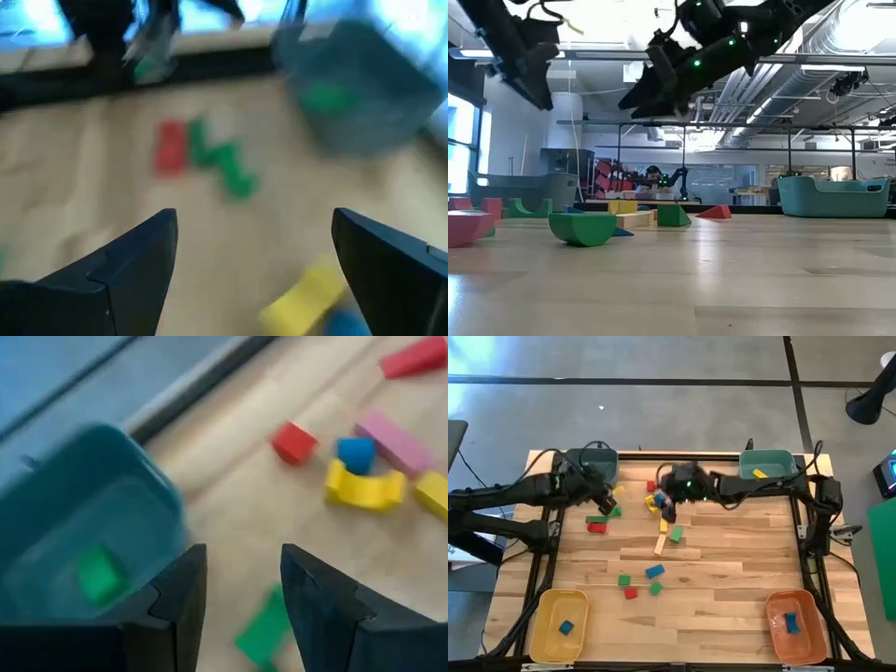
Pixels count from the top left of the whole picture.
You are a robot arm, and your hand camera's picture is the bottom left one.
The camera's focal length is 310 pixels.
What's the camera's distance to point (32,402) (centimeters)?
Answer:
165.9 cm
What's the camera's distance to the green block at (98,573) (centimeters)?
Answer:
28.8 cm
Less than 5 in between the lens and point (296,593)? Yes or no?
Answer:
Yes
